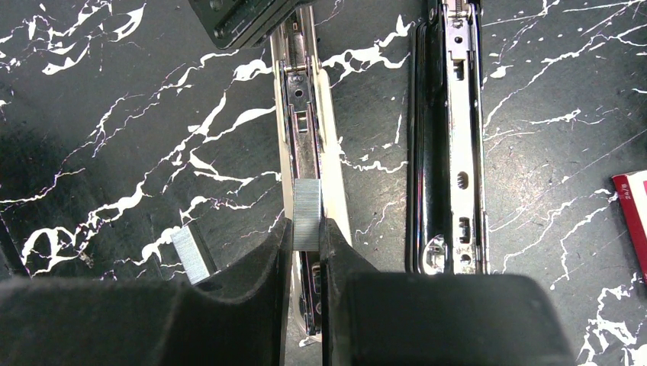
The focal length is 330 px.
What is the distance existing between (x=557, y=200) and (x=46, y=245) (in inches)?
11.97

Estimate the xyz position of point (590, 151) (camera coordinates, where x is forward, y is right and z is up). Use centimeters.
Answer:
(18.0, 14.7, 1.9)

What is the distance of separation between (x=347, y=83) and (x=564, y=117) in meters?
0.12

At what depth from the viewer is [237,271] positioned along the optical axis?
3.36 inches

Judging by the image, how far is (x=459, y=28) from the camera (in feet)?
0.54

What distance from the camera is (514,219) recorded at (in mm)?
180

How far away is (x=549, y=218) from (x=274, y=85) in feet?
0.57

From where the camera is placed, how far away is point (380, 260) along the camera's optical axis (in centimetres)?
18.5

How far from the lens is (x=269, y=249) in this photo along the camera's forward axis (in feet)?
0.34

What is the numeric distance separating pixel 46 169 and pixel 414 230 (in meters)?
0.23

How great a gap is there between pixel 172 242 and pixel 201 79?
10.1cm

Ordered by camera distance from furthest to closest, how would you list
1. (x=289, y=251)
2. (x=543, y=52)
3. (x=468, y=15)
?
(x=543, y=52) → (x=468, y=15) → (x=289, y=251)

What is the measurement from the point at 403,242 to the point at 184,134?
0.15 metres

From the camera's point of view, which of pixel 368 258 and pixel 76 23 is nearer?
pixel 368 258

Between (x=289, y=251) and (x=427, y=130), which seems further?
(x=427, y=130)

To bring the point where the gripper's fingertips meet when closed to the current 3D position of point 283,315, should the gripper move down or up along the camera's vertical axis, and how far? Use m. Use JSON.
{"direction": "down", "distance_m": 0.021}

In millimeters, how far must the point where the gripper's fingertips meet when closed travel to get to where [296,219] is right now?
7

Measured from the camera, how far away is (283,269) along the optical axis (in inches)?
3.86

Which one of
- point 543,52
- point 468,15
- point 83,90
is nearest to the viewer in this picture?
point 468,15

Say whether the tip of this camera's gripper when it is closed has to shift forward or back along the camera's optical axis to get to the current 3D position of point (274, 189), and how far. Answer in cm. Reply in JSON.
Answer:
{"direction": "forward", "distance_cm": 4.5}

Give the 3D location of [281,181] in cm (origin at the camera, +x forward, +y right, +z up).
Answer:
(19.1, -2.4, 0.3)

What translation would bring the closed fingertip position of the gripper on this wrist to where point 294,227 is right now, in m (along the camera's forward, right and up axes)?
(0.003, -0.006, -0.001)

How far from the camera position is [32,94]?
0.21 metres

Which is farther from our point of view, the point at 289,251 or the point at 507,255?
the point at 507,255

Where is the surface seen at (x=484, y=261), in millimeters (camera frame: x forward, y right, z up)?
(150, 73, -34)

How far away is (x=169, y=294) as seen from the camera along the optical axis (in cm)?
3.4

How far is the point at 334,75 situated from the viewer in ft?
0.65
